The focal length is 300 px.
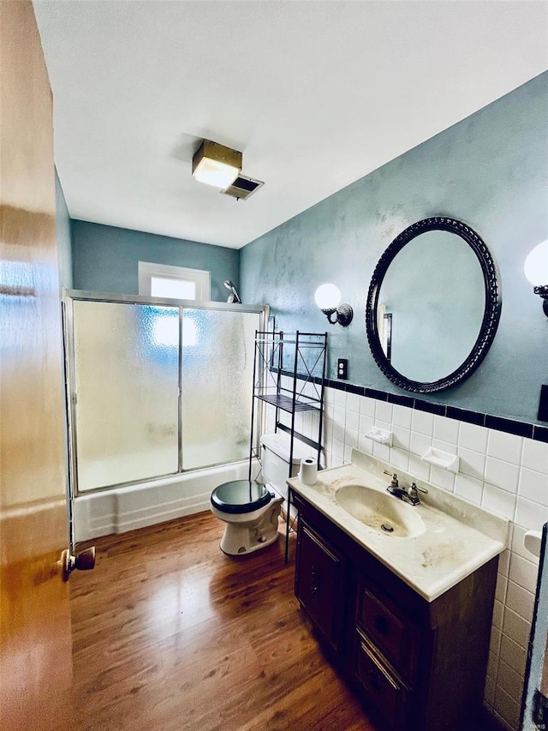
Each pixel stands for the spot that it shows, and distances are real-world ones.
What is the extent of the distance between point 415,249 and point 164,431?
2.18m

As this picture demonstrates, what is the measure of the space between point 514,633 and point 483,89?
1.94 m

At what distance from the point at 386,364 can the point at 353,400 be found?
1.06 ft

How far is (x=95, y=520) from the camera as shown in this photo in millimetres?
2150

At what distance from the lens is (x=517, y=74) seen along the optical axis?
39.8 inches

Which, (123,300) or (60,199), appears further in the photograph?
(123,300)

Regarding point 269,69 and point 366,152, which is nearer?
point 269,69

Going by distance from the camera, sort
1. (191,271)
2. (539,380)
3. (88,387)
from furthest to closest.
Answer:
(191,271)
(88,387)
(539,380)

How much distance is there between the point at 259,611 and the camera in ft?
5.23

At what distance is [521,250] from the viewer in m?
1.05

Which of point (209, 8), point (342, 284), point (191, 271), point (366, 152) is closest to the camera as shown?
point (209, 8)

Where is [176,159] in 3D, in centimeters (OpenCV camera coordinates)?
(-51, -108, 158)

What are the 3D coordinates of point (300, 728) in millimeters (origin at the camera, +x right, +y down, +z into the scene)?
(98, 1361, 1128)

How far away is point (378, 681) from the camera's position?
3.56 ft

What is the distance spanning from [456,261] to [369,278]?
18.8 inches

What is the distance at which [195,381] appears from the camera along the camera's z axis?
256cm

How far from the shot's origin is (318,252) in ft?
6.70

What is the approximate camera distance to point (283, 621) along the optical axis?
154 cm

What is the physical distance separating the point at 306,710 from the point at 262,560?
796 mm

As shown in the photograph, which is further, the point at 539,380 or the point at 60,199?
the point at 60,199

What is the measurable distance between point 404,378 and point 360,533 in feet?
2.36

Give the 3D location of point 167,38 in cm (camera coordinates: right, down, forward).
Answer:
(-33, -102, 94)

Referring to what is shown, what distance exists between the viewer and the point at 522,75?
3.32ft
